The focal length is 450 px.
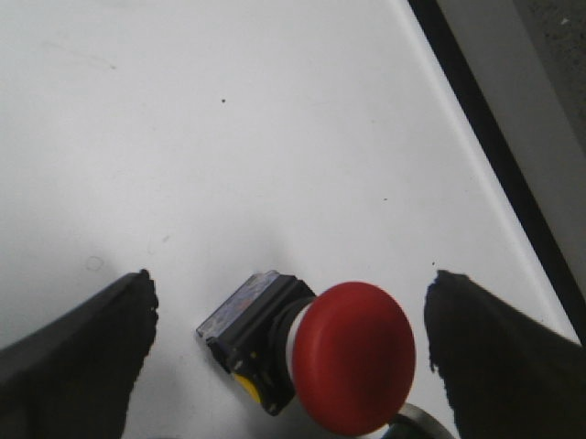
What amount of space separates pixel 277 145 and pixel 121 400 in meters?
0.128

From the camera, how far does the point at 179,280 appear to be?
173 millimetres

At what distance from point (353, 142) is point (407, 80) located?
0.057 m

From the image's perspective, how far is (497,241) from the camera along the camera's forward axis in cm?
26.7

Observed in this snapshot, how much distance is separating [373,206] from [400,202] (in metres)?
0.019

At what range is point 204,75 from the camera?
0.624 feet

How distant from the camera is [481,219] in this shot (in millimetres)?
263

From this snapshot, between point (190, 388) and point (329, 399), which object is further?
point (190, 388)

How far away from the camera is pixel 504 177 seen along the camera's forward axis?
0.280 metres

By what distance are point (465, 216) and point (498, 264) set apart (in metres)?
0.037

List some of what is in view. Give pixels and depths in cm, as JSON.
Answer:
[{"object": "red button", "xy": [352, 358], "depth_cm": 11.7}, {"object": "matte white table", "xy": [230, 137], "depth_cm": 19.2}]

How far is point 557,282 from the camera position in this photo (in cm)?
28.9

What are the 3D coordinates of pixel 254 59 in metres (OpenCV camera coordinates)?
(-0.018, -0.063, 0.203)

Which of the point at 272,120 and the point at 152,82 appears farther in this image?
the point at 272,120

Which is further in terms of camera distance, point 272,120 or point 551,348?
point 272,120

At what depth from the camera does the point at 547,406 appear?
0.070 m

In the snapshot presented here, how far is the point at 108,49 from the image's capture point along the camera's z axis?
17.2 centimetres

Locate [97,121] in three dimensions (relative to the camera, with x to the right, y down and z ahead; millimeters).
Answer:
(-72, -29, 166)
